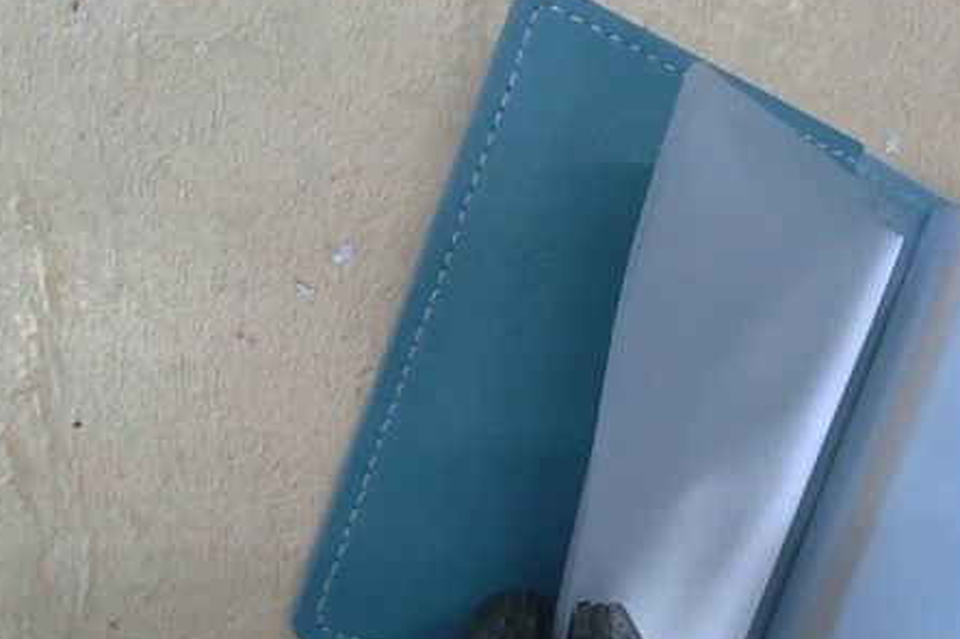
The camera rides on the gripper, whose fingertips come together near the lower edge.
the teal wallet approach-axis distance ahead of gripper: 14 mm.
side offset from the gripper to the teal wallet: Left by 17 mm.
